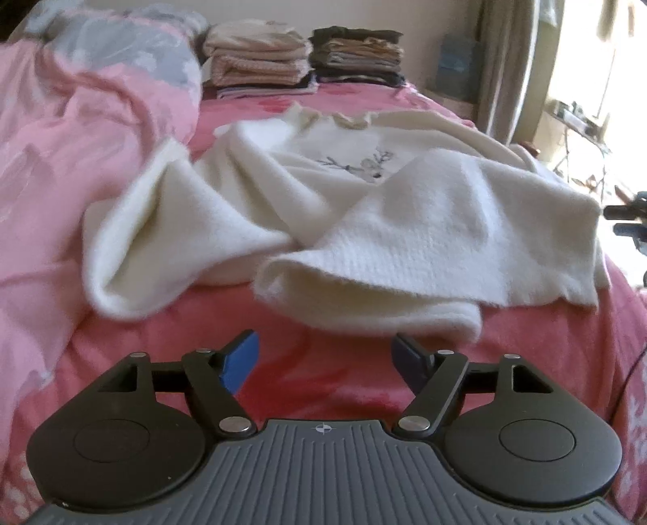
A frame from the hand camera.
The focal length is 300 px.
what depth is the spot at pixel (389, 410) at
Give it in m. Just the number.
0.149

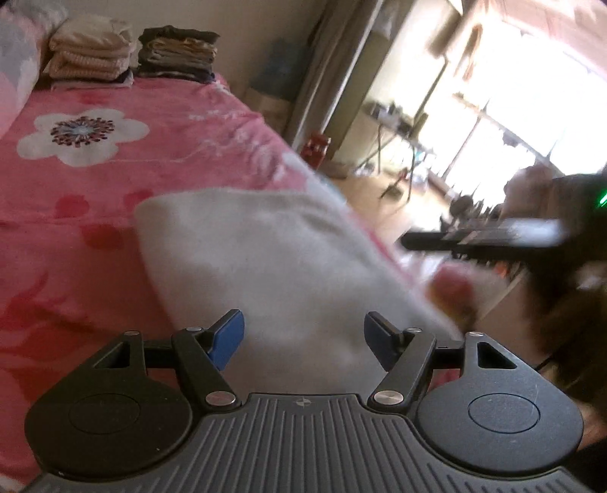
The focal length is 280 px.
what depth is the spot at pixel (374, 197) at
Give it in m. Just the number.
2.006

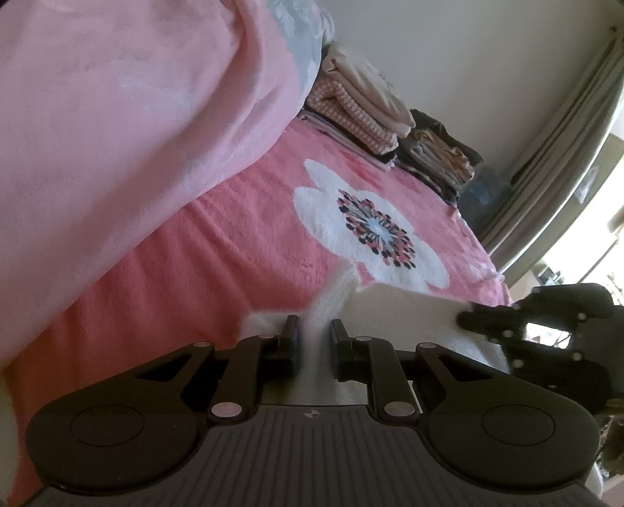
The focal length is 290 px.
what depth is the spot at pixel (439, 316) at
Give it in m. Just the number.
0.215

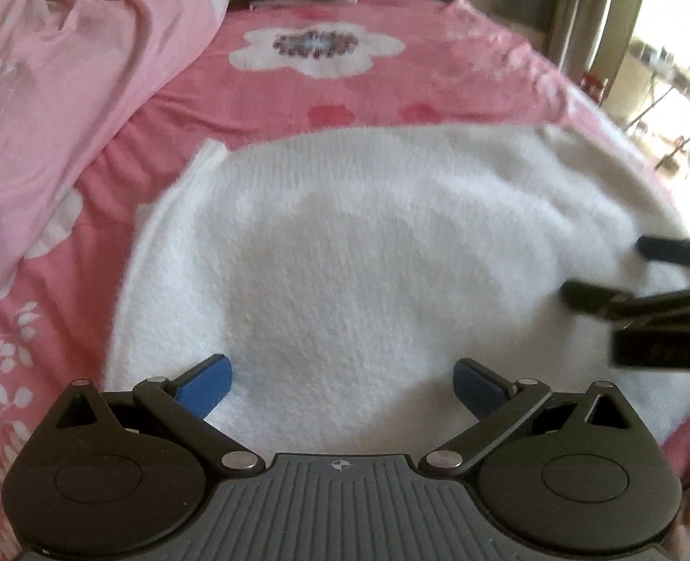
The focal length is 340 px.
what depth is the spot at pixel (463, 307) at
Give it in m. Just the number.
0.163

